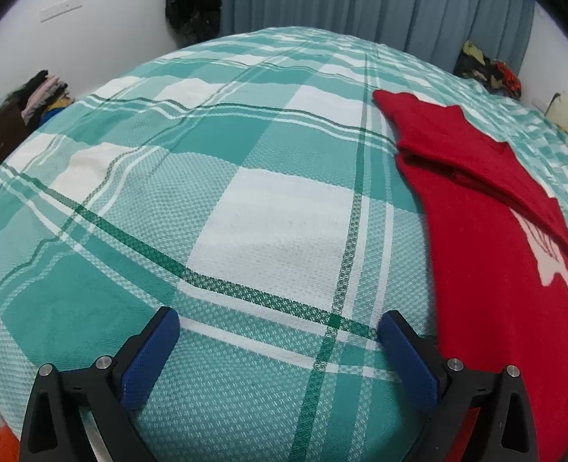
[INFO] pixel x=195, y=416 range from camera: 6 centimeters
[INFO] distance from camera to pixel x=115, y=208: 12 centimeters
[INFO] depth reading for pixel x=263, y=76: 29 centimeters
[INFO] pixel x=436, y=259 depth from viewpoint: 11 centimeters
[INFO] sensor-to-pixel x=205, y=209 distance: 12 centimeters
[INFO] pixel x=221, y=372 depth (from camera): 7 centimeters
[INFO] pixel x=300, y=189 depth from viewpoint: 14 centimeters
